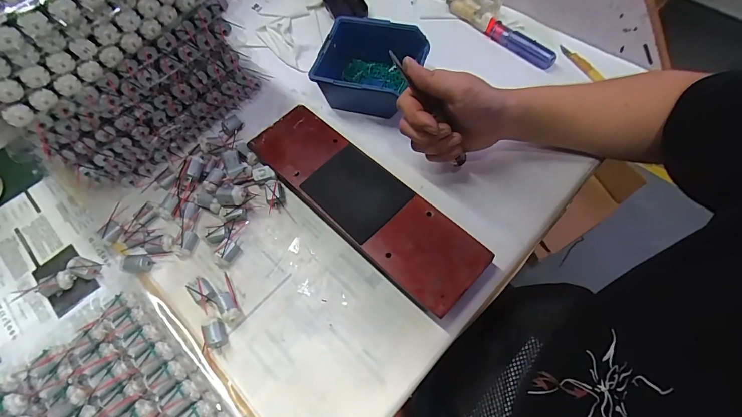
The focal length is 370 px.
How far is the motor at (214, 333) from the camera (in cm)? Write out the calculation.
Opposite edges: (210, 319), (219, 348)
True size ≈ 2.9 cm
Size in the image = √((219 − 210)² + (348 − 319)²) = 30 px
Distance from the camera = focal length × true size / size in the image = 370 × 2.9 / 30 = 35.8 cm
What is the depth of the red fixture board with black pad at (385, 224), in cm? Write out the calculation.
Opposite edges: (275, 122), (467, 289)
True size ≈ 27.6 cm
Size in the image = √((467 − 275)² + (289 − 122)²) = 254 px
Distance from the camera = focal length × true size / size in the image = 370 × 27.6 / 254 = 40.2 cm
